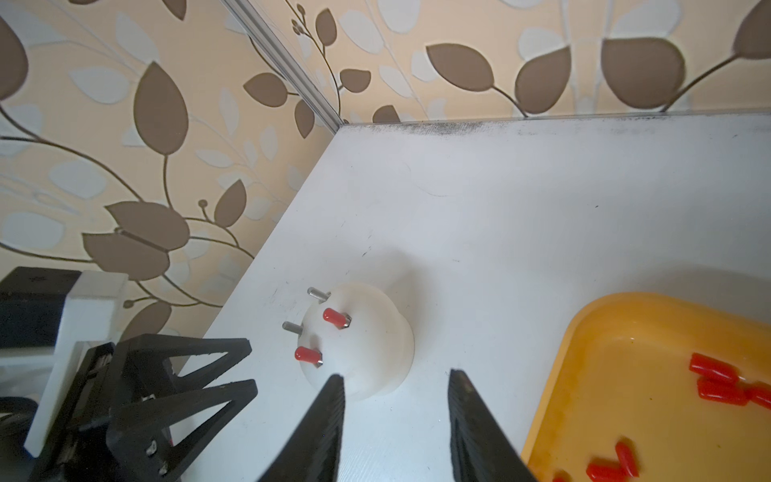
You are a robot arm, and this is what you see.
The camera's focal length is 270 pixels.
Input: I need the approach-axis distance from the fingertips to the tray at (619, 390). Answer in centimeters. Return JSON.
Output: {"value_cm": 8.5}
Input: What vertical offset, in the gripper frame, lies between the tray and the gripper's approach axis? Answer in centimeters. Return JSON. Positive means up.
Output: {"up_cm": -11.8}
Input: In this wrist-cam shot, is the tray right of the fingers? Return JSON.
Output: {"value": true}
